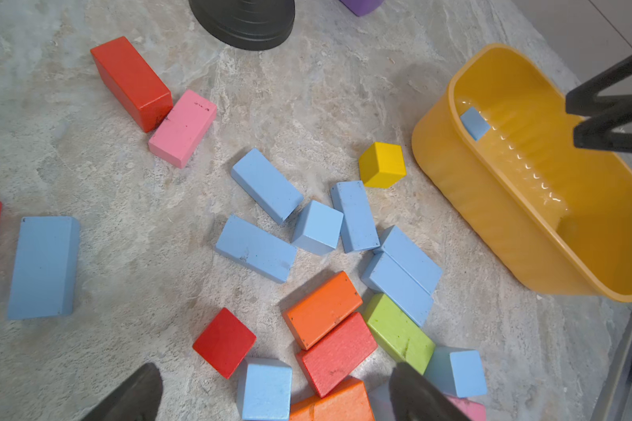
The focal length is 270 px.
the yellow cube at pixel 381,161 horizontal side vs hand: right
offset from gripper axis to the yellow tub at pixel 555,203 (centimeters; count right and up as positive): [33, -4]
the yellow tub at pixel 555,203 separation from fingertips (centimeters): 40
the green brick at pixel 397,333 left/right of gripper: right
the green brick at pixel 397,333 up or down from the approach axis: down
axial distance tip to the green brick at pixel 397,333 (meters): 0.09
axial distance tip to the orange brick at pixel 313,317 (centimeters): 8
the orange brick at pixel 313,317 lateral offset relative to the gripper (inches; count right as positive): 1
